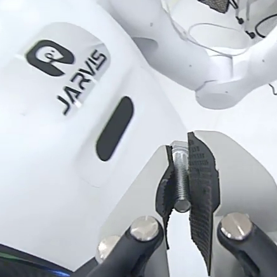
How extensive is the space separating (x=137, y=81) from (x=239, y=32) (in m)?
2.538

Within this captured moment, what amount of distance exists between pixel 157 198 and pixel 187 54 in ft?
1.513

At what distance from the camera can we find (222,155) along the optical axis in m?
0.104

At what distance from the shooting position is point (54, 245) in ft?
0.831

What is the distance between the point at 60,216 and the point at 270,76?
0.431 metres

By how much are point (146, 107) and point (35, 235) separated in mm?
152

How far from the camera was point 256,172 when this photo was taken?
97 mm

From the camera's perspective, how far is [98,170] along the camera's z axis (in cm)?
26.6

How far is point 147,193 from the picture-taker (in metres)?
0.103

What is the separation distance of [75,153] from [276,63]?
0.387 meters

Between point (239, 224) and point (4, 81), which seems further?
point (4, 81)

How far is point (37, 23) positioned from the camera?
0.266 m

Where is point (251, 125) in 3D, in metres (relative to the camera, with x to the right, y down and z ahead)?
(0.776, -0.094, 2.102)

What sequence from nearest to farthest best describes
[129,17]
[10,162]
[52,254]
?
[10,162], [52,254], [129,17]

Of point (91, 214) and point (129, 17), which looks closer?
point (91, 214)

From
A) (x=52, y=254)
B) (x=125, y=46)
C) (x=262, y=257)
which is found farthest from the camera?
(x=125, y=46)

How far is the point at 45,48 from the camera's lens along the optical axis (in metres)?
0.258

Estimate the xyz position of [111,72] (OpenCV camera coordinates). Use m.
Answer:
(-0.025, -0.057, 0.282)

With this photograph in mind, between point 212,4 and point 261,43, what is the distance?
77.45 inches

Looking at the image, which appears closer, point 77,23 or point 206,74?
point 77,23

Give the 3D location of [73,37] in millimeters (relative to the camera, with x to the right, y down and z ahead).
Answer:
(-54, -83, 274)

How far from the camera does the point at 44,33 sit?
0.263m

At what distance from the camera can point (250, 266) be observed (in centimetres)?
7.2
